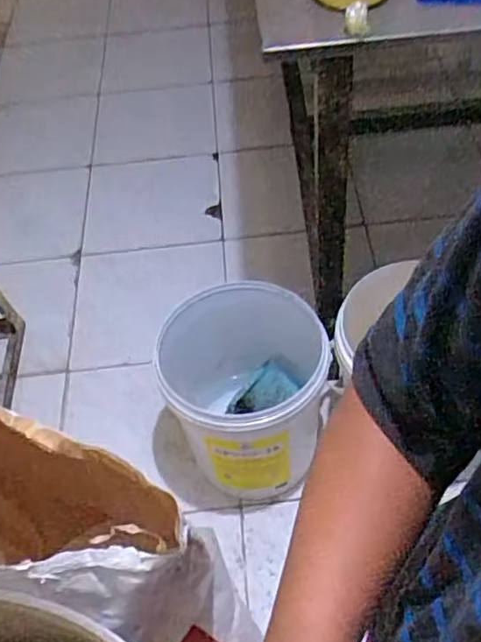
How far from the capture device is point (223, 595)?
1.064 meters

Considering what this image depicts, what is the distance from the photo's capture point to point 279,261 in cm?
193.9

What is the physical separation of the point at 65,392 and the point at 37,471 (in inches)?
23.28

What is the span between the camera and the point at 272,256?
6.332 feet

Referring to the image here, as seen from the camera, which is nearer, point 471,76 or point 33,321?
point 471,76

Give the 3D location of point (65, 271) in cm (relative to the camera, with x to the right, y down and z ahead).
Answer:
(-51.8, -14.3, 200.8)

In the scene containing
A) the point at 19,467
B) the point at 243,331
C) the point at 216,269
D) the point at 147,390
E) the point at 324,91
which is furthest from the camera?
the point at 216,269

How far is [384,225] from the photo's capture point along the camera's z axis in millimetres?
1248

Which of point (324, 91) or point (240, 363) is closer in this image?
point (324, 91)

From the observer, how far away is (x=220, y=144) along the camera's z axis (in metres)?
2.164

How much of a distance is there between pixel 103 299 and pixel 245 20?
1.137 metres

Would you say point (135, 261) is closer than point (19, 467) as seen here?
No

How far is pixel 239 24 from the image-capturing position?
233.9 cm

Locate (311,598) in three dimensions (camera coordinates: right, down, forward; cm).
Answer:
(3.5, 13.6, 31.5)

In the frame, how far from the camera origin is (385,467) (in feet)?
1.128

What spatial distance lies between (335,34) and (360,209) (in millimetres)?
415

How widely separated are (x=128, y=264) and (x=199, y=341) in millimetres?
654

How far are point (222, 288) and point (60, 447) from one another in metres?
0.636

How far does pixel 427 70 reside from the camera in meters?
0.958

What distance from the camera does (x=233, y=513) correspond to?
1.395 meters

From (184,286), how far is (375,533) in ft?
5.451

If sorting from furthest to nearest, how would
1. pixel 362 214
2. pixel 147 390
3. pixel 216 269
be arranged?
pixel 216 269
pixel 147 390
pixel 362 214

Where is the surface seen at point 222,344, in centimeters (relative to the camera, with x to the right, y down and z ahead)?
(-3.9, 5.1, 141.4)
